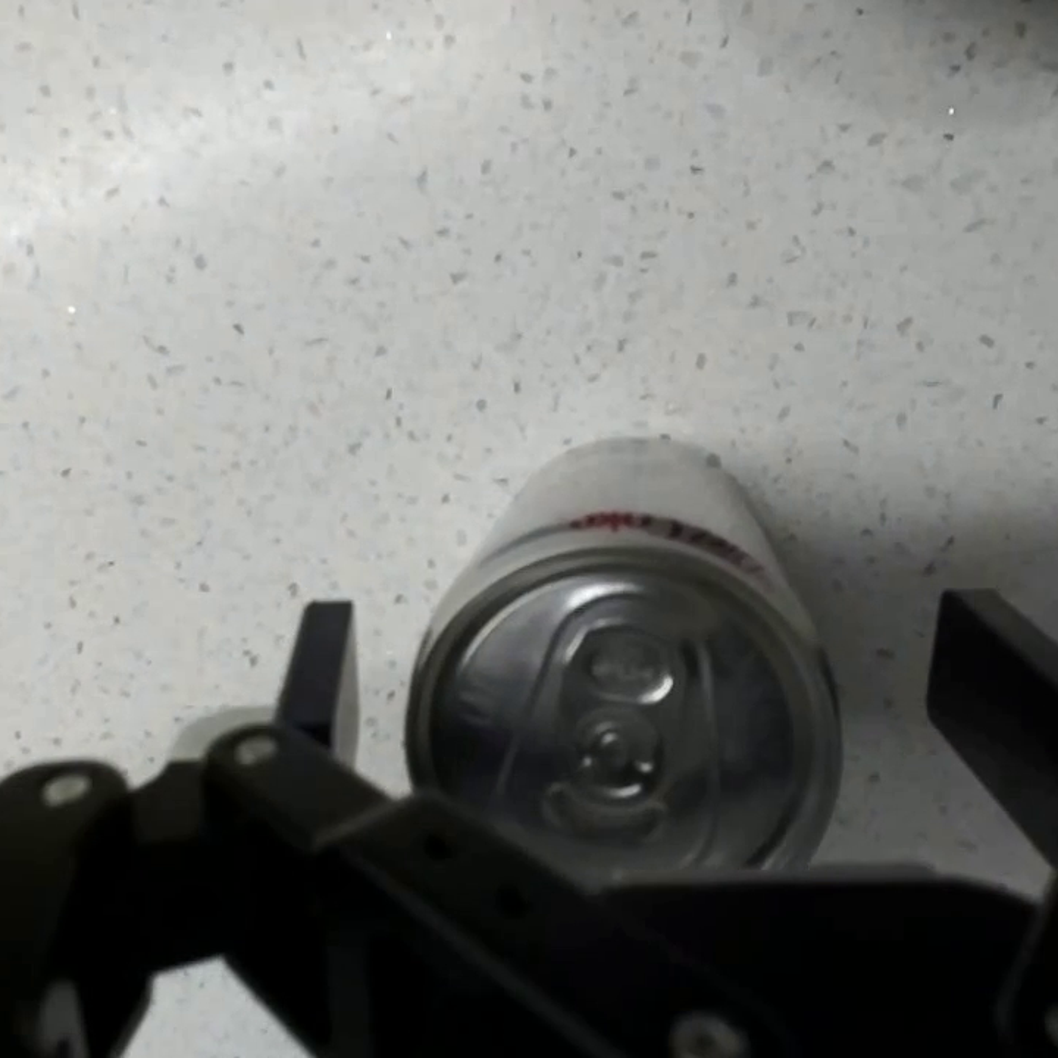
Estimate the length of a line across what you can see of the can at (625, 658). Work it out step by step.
Actual size ~ 5.5 cm
Endpoints: (414, 677), (818, 642)
Apparent size = sqrt((818 - 414)**2 + (677 - 642)**2) = 406 px
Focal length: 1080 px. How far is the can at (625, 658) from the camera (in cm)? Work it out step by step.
Distance from the camera = focal length * actual size / apparent size = 1080 * 5.5 / 406 = 14.6 cm
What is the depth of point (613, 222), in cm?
22.4
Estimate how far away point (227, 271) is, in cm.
24.1
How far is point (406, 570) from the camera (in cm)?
24.5
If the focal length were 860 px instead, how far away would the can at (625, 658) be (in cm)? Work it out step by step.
Distance from the camera = focal length * actual size / apparent size = 860 * 5.5 / 406 = 11.7 cm
